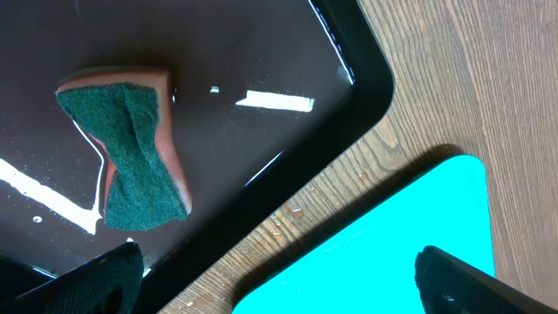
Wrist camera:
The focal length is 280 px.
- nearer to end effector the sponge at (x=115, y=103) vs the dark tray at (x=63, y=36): the sponge
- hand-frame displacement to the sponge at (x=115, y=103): left: 8.2 cm, then up: 3.5 cm, then forward: 6.8 cm
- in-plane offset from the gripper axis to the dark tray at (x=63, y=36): left: 11.2 cm, then up: 6.5 cm
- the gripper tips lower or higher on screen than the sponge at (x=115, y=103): lower
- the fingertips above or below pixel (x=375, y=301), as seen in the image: above
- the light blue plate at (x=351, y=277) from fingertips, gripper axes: right: 8.0 cm, then down: 18.5 cm, then forward: 15.2 cm
